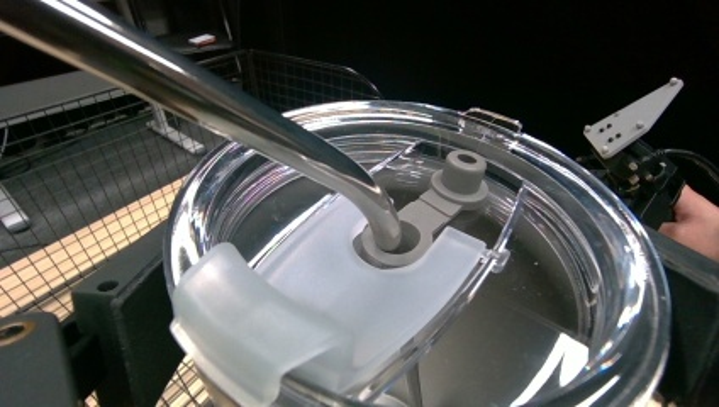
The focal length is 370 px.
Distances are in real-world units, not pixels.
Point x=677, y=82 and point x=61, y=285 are 60.5 cm apart.
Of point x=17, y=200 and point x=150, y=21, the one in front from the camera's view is point x=17, y=200.
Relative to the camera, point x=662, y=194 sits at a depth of 33.3 cm.
